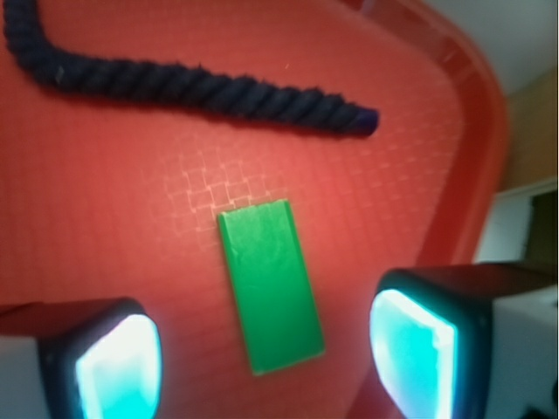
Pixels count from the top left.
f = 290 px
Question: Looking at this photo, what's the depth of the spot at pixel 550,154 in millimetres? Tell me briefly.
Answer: Estimated at 124 mm.

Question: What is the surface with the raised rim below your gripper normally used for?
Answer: It is a tray, normally used for holding or carrying things.

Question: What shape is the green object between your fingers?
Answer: A flat rectangular block.

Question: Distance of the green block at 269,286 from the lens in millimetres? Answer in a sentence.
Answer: I'd say 107 mm.

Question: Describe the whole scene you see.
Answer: A green rectangular block lies on a red tray with a raised rim, between two gripper fingers with glowing bluish-white tips. A dark, twisted piece of rope with a bend in it lies across the upper part of the tray. Beyond the rim at the right, the background is blurry.

